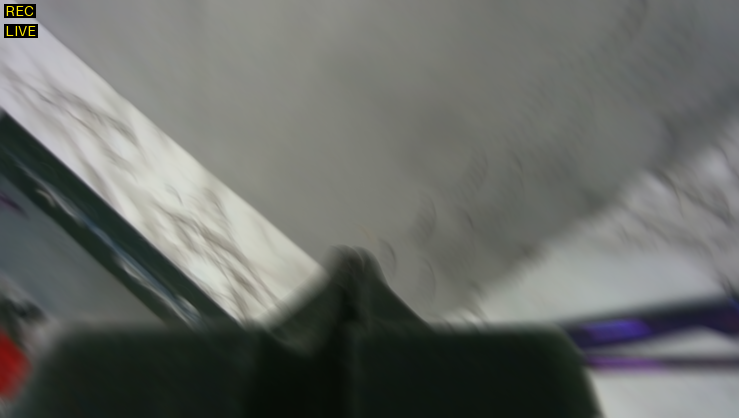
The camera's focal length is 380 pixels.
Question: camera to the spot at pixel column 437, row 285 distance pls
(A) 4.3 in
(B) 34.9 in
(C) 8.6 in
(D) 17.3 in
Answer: (C) 8.6 in

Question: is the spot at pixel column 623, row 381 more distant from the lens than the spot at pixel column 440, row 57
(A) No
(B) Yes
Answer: (B) Yes

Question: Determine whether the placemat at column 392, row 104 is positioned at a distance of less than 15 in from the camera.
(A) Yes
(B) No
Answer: (A) Yes

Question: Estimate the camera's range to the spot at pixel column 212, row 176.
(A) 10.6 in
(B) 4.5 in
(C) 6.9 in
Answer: (A) 10.6 in

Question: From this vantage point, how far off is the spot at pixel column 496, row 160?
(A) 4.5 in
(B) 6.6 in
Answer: (B) 6.6 in

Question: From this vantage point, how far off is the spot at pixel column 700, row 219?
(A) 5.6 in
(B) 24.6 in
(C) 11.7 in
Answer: (A) 5.6 in

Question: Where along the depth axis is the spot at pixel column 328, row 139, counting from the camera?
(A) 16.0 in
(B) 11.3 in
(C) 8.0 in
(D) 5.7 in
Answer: (C) 8.0 in

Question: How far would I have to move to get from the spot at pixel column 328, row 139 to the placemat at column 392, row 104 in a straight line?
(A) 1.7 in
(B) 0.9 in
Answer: (A) 1.7 in

